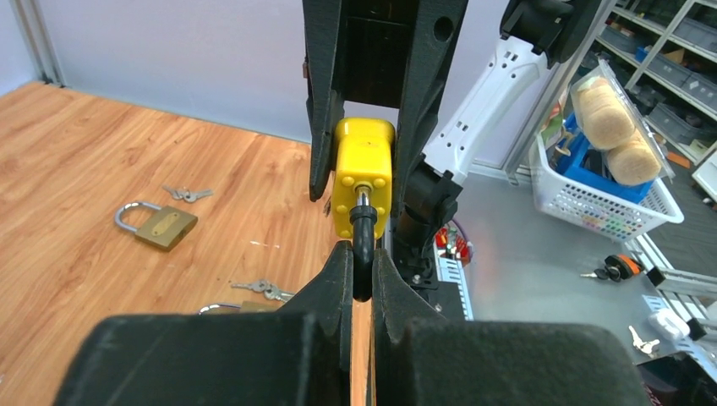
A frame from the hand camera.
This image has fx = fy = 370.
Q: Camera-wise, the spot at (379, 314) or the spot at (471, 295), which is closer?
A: the spot at (379, 314)
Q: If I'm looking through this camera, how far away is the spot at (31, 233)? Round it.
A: roughly 46 cm
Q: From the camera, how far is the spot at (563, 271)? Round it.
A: roughly 63 cm
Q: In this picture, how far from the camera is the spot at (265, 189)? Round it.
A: roughly 62 cm
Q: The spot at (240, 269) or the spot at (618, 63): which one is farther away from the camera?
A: the spot at (618, 63)
